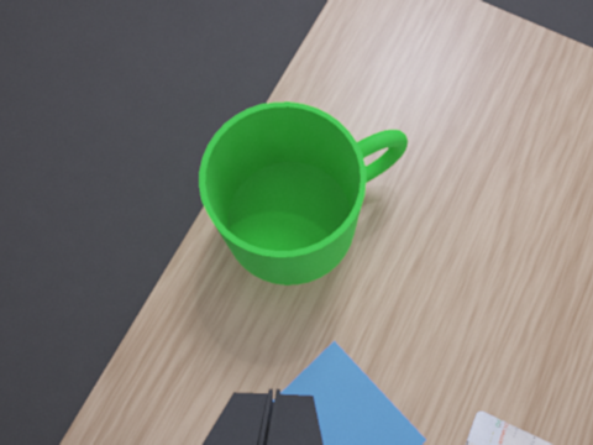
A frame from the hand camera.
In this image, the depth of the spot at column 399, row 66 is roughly 37.9 cm.
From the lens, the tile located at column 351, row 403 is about 31.1 cm away.
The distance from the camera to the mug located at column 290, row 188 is 35.0 cm.
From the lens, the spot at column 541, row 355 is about 31.7 cm away.
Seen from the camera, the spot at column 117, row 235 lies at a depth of 35.2 cm.
